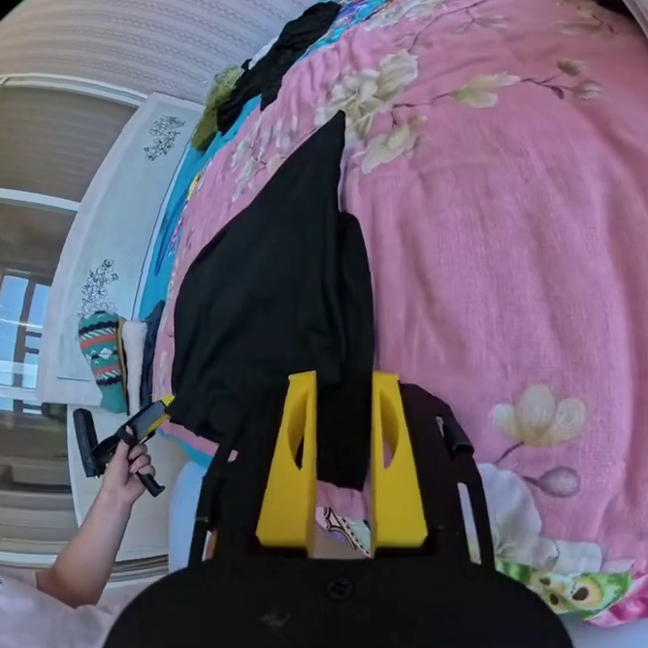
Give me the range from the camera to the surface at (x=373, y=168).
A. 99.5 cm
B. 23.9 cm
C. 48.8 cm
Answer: B.
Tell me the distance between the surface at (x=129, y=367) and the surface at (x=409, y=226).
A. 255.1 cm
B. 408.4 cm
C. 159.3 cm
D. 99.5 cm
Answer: D.
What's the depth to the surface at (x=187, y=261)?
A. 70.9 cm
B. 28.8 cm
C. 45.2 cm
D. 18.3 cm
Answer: A.
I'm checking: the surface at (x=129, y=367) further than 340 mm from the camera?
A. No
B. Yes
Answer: B.
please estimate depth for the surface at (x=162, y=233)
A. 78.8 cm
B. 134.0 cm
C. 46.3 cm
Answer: B.
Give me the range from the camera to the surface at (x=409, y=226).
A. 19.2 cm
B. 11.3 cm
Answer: A.
